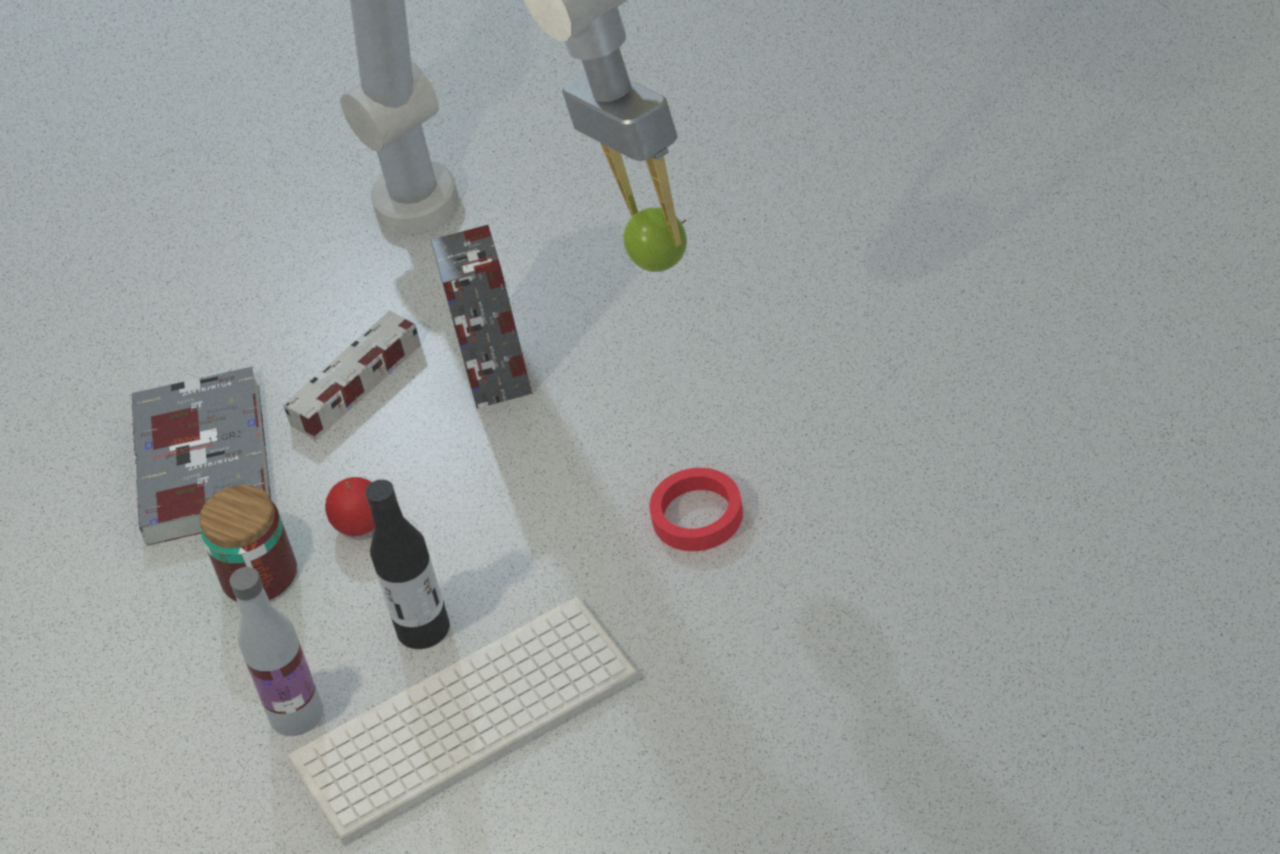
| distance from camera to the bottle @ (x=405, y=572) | 2.9 m |
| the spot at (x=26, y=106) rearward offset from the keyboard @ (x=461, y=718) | 0.8 m |
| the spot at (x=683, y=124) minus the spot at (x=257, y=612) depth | 0.7 m |
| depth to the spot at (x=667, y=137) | 2.9 m |
